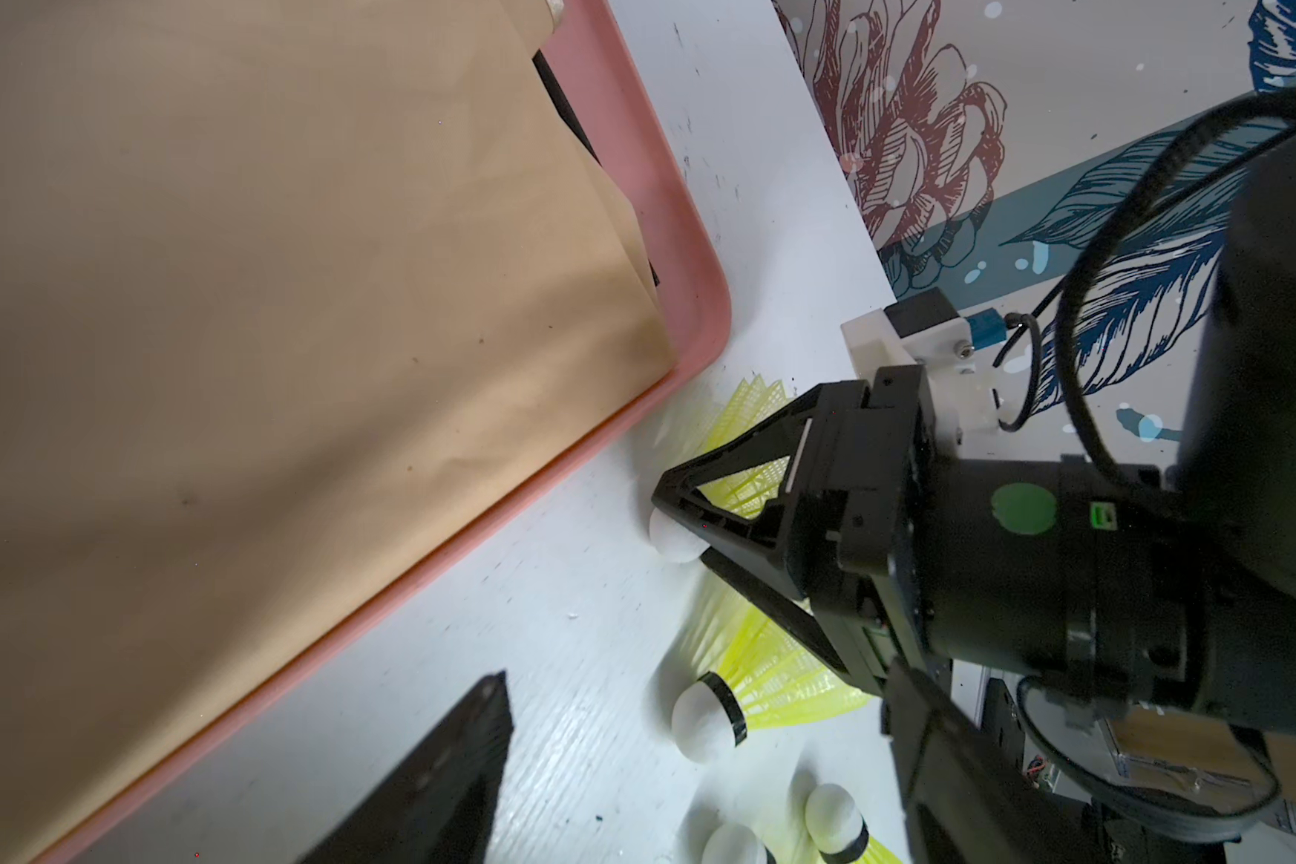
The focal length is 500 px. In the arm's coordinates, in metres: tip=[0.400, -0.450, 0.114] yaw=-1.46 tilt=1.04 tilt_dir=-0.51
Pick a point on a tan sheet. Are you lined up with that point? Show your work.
Tan sheet: at (309, 282)
Spot straight below the gripper: (497, 647)
Gap right in the image ≈ -0.067 m
Gap up in the image ≈ 0.089 m
Image right, in the arm's axes = (cos(yaw), sin(yaw)) = (cos(-1.46), sin(-1.46)) = (0.111, -0.994)
Image up, in the arm's axes = (-sin(yaw), cos(yaw)) = (0.994, 0.111)
Move = gap right × image right + gap up × image up = -0.067 × (0.111, -0.994) + 0.089 × (0.994, 0.111) = (0.081, 0.076) m
Goal = tip + move = (0.400, -0.450) + (0.081, 0.076) = (0.481, -0.374) m
Length of the move = √(0.081² + 0.076²) = 0.111 m
Lined up (within 0.02 m)? 0.111 ≥ 0.02, so no
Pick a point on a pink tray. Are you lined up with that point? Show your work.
Pink tray: at (686, 297)
Spot straight below the gripper: (497, 647)
Gap right in the image ≈ 0.070 m
Gap up in the image ≈ 0.140 m
Image right, in the arm's axes = (cos(yaw), sin(yaw)) = (cos(-1.46), sin(-1.46)) = (0.111, -0.994)
Image up, in the arm's axes = (-sin(yaw), cos(yaw)) = (0.994, 0.111)
Move = gap right × image right + gap up × image up = 0.070 × (0.111, -0.994) + 0.140 × (0.994, 0.111) = (0.147, -0.054) m
Goal = tip + move = (0.400, -0.450) + (0.147, -0.054) = (0.547, -0.504) m
Length of the move = √(0.147² + (-0.054)²) = 0.157 m
Lined up (within 0.02 m)? 0.157 ≥ 0.02, so no
